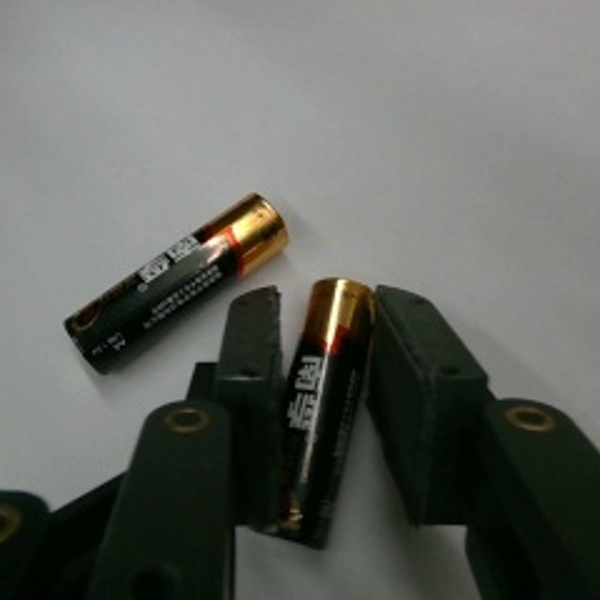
What would you say the width of the battery at pixel (233, 243) is? [mm]

13

real length of the battery at pixel (233, 243)? [mm]

50

